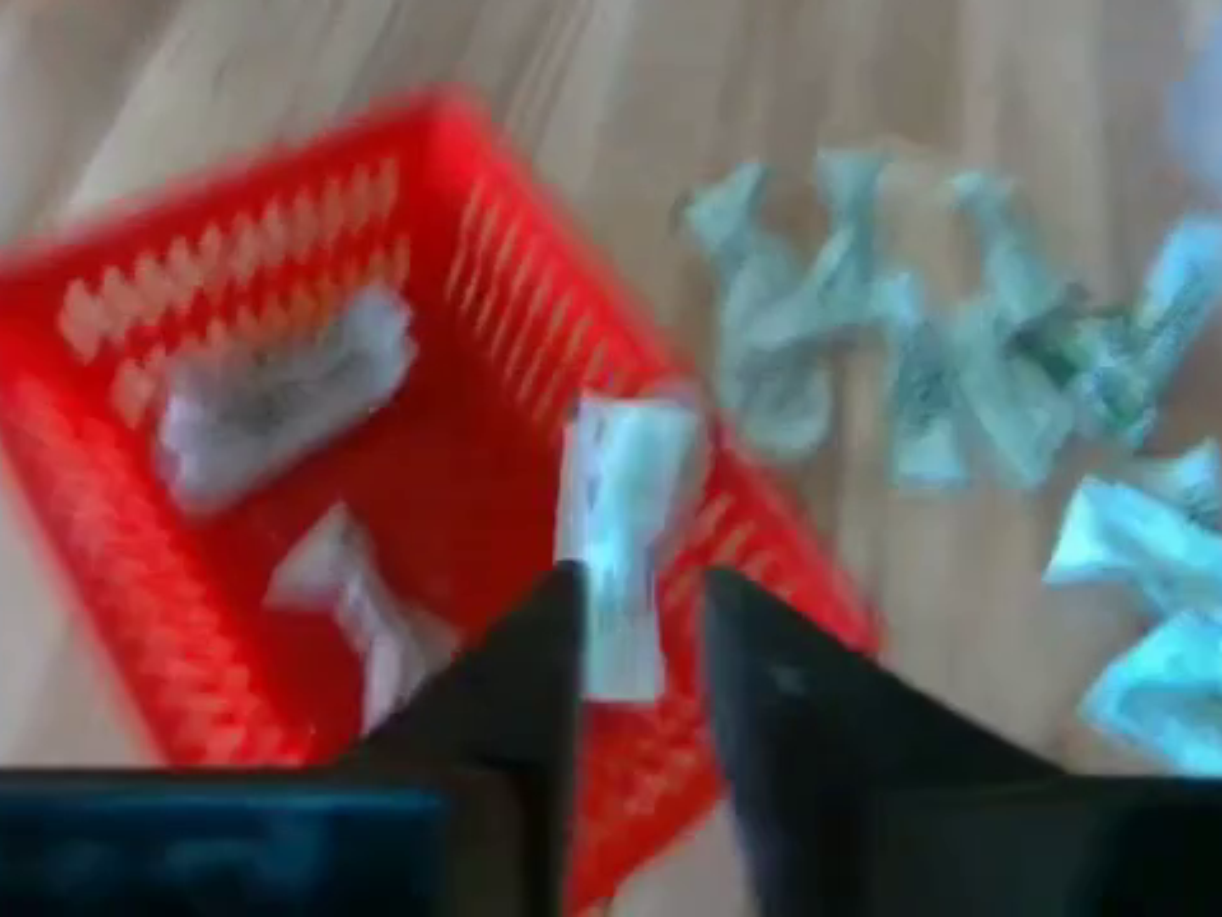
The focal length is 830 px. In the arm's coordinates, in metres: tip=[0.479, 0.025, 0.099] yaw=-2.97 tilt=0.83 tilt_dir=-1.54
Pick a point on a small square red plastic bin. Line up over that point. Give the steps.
Small square red plastic bin: at (400, 205)
Going straight down, the gripper lands at: (565, 726)
Gap right in the picture ≈ -0.046 m
Gap up in the picture ≈ 0.111 m
Picture right, in the arm's axes = (cos(yaw), sin(yaw)) = (cos(-2.97), sin(-2.97)) = (-0.985, -0.171)
Picture up, in the arm's axes = (-sin(yaw), cos(yaw)) = (0.171, -0.985)
Move = gap right · picture right + gap up · picture up = -0.046 · (-0.985, -0.171) + 0.111 · (0.171, -0.985) = (0.064, -0.101) m
New position = tip + move = (0.479, 0.025) + (0.064, -0.101) = (0.543, -0.076) m
Length of the move = √(0.064² + (-0.101)²) = 0.120 m
Lined up before moving (within 0.02 m)? 0.120 ≥ 0.02, so no
